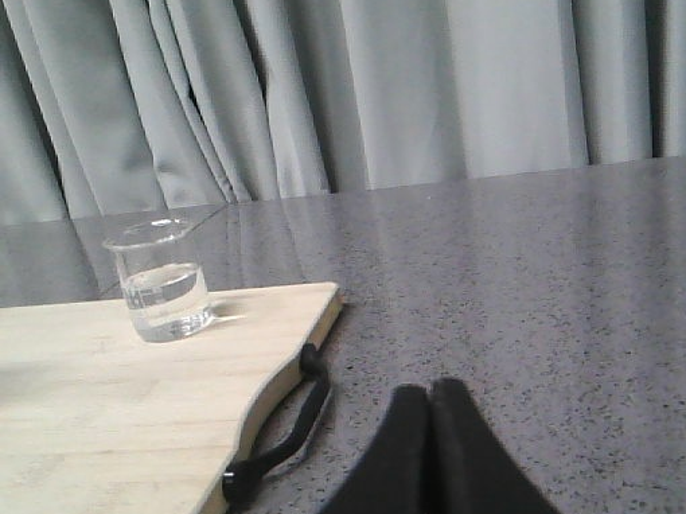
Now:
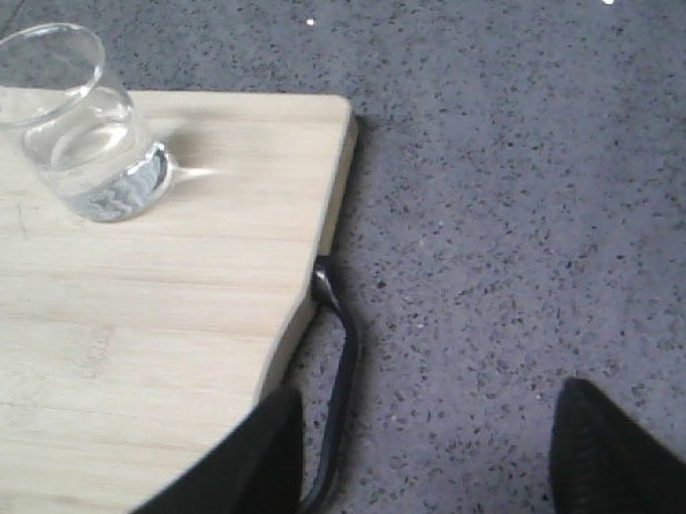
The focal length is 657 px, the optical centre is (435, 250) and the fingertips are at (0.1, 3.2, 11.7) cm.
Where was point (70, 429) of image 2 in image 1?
[117, 423]
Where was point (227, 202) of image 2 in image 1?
[247, 326]
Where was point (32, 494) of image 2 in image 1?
[82, 452]
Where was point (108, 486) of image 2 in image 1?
[139, 443]
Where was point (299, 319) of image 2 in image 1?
[289, 373]
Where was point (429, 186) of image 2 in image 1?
[389, 325]
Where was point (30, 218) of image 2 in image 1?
[109, 346]
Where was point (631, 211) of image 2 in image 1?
[524, 323]
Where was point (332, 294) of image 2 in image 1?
[315, 364]
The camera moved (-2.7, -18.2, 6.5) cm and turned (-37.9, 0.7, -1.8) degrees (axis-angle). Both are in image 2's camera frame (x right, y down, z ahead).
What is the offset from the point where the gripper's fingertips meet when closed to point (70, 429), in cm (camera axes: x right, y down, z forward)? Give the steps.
Match in image 1: (117, 423)
Lens distortion: small
With the camera's turn undone = (117, 423) rotated by (37.9, -0.7, 1.8) degrees = (90, -43)
Disparity in y = -43 - 429 = -472 px
Pixels from centre = -43 - 250 = -293 px
Depth = (focal length · move down - pixels from centre · move ahead) / disparity = (657 · (-18.2) - (-293) · 6.5) / (-472) = (-11957.4 - (-1904.5)) / (-472) = -10052.9 / (-472) = 21.3 cm
Right of the camera = (x - centre x) · depth / focal length = (70 - 435) · 21.3 / 657 = -11.8 cm
Down from the camera = (y - centre y) · depth / focal length = (429 - 250) · 21.3 / 657 = 5.8 cm
Offset = (right, down, depth) - fingertips = (-11.8, 5.8, 21.3) - (0.1, 3.2, 11.7) = (-11.9, 2.6, 9.6) cm
Would closing now pinch that exact spot? no
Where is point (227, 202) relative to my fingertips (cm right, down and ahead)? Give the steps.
Match in image 1: (247, 326)
Lens distortion: small
With the camera's turn undone = (247, 326) rotated by (37.9, -0.7, 1.8) degrees = (211, -158)
Disparity in y = -158 - 202 = -360 px
Pixels from centre = -158 - 250 = -408 px
Depth = (focal length · move down - pixels from centre · move ahead) / disparity = (657 · (-18.2) - (-408) · 6.5) / (-360) = (-11957.4 - (-2652)) / (-360) = -9305.4 / (-360) = 25.8 cm
Right of the camera = (x - centre x) · depth / focal length = (227 - 435) · 25.8 / 657 = -8.2 cm
Down from the camera = (y - centre y) · depth / focal length = (202 - 250) · 25.8 / 657 = -1.9 cm
Offset = (right, down, depth) - fingertips = (-8.2, -1.9, 25.8) - (0.1, 3.2, 11.7) = (-8.3, -5.1, 14.1) cm
Would closing now pinch that exact spot? no
